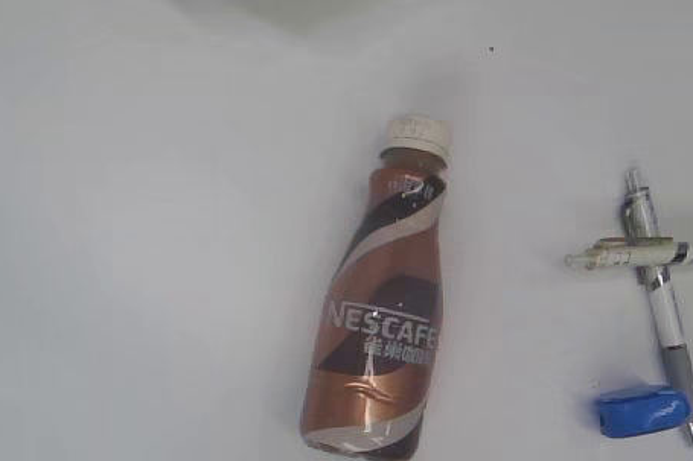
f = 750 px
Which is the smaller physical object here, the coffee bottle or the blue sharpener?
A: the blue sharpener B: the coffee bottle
A
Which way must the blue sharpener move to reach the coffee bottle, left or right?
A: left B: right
A
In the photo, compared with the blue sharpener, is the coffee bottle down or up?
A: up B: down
A
